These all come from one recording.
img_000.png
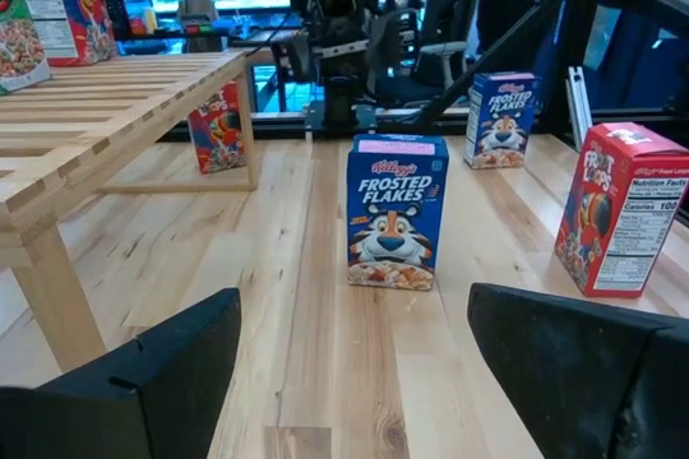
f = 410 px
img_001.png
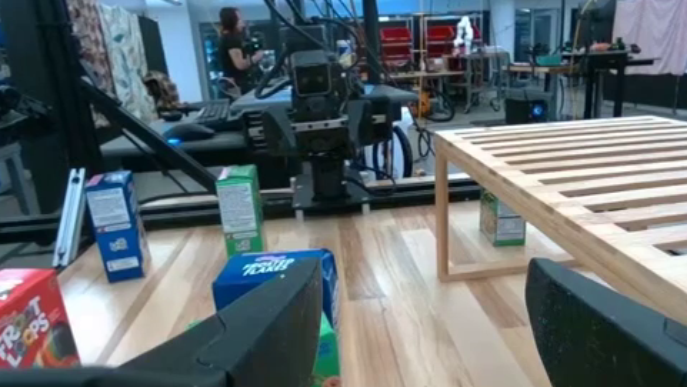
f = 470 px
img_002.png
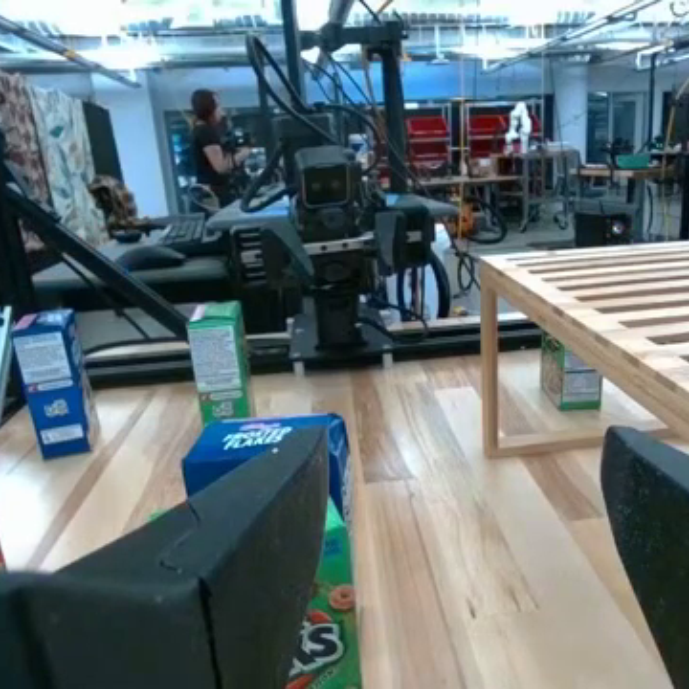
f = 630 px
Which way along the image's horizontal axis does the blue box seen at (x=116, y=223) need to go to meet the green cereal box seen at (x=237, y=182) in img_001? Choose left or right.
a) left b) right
b
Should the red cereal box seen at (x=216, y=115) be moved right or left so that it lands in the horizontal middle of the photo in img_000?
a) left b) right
b
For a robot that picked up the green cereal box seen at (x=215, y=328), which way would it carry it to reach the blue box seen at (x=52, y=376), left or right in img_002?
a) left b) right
a
